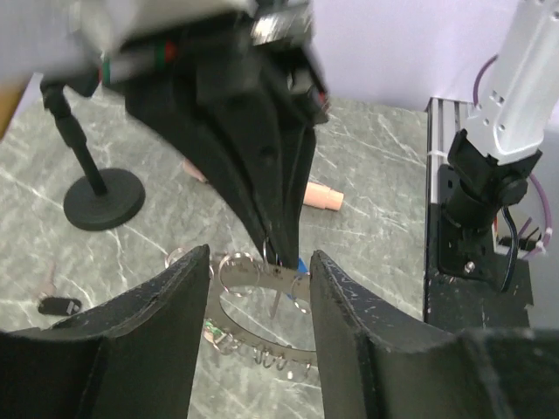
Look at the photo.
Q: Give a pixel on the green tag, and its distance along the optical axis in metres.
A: no green tag visible
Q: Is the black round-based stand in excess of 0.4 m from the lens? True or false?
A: true
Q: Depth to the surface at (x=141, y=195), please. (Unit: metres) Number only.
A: 0.537
